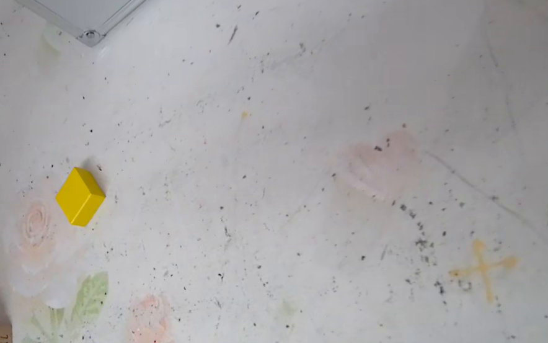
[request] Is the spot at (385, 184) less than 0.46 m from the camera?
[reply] yes
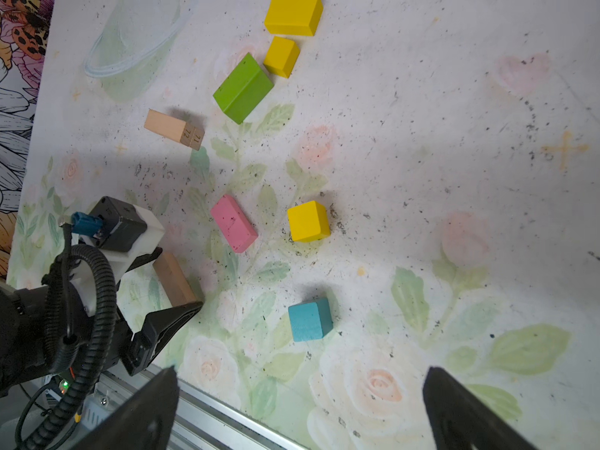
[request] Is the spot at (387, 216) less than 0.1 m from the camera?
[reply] no
